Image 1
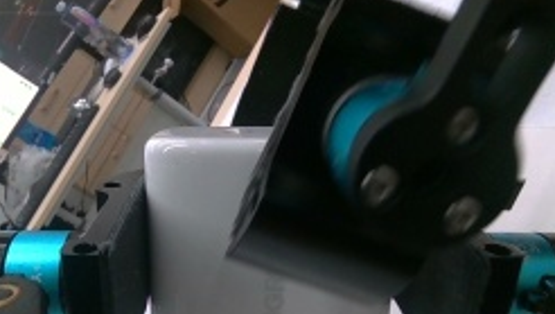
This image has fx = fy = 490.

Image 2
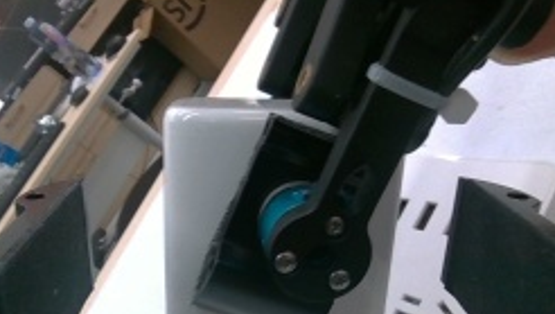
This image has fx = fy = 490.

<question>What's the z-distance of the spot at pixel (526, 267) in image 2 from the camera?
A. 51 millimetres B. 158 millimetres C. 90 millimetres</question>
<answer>C.</answer>
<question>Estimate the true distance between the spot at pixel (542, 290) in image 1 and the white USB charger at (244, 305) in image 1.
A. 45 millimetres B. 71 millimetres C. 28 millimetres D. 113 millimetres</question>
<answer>A.</answer>
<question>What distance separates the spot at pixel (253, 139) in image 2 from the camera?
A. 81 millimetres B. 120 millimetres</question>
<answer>A.</answer>
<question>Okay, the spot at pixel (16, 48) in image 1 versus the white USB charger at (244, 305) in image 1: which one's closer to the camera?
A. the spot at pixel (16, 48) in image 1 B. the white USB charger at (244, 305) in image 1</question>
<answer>B.</answer>
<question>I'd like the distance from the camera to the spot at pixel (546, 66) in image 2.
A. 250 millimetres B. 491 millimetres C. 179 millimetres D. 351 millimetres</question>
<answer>A.</answer>
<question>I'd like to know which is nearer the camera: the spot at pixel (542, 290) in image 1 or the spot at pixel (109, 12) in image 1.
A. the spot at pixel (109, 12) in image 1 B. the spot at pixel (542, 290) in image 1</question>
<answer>B.</answer>
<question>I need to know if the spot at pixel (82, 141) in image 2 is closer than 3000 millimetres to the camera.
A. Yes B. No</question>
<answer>A.</answer>
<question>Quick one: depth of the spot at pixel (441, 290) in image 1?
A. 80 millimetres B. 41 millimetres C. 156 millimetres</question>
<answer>A.</answer>
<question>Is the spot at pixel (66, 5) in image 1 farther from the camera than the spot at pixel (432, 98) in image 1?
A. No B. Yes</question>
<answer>B.</answer>
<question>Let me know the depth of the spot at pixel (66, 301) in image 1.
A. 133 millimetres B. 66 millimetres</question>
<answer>B.</answer>
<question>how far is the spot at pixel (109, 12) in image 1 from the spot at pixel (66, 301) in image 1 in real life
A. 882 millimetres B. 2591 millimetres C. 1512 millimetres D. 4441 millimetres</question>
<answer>B.</answer>
